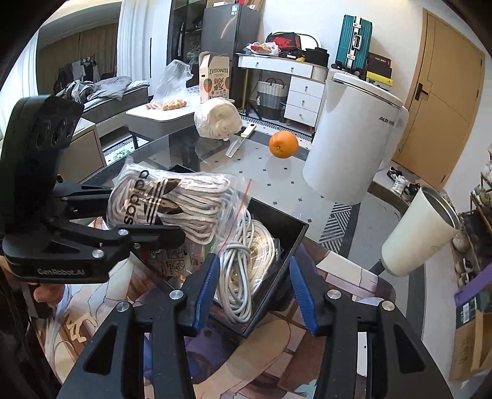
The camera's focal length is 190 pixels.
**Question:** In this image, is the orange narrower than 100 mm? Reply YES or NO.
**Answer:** YES

